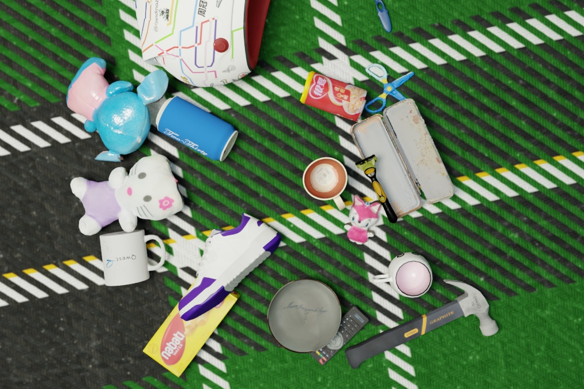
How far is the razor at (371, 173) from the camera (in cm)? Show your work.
Opposite edges: (364, 158), (394, 222)
Physical size parallel to the image plane ≈ 14.3 cm
Size in pixels = √((394 - 364)² + (222 - 158)²) = 71 px
Focal length ≈ 530 px
Depth = focal length · physical size / size in pixels = 530 · 14.3 / 71 = 106.7 cm
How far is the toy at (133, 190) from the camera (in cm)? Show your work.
Opposite edges: (78, 227), (182, 196)
Physical size parallel to the image plane ≈ 21.4 cm
Size in pixels = √((182 - 78)² + (227 - 196)²) = 109 px
Depth = focal length · physical size / size in pixels = 530 · 21.4 / 109 = 104.1 cm
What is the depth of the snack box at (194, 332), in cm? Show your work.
Opposite edges: (234, 292), (173, 374)
Physical size parallel to the image plane ≈ 20.8 cm
Size in pixels = √((234 - 173)² + (374 - 292)²) = 102 px
Depth = focal length · physical size / size in pixels = 530 · 20.8 / 102 = 108.1 cm
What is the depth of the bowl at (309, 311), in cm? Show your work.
Opposite edges: (267, 315), (342, 315)
Physical size parallel to the image plane ≈ 15.3 cm
Size in pixels = 342 - 267 = 75 px
Depth = focal length · physical size / size in pixels = 530 · 15.3 / 75 = 108.1 cm
